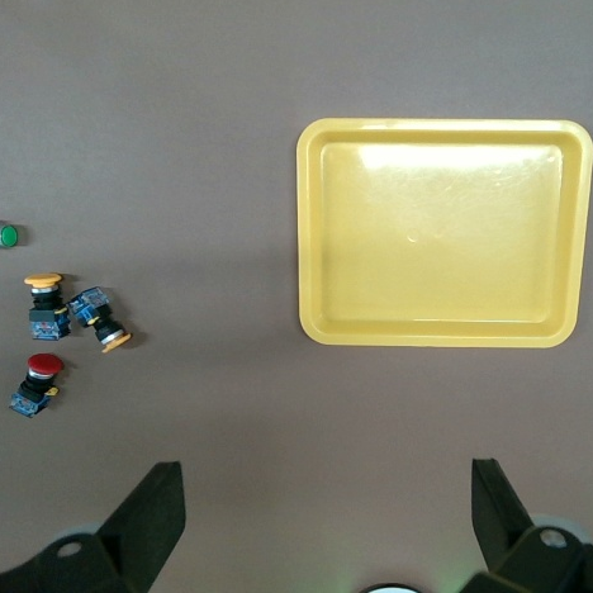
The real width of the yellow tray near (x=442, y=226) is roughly 0.333 meters.
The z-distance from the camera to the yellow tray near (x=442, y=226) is 0.591 meters.
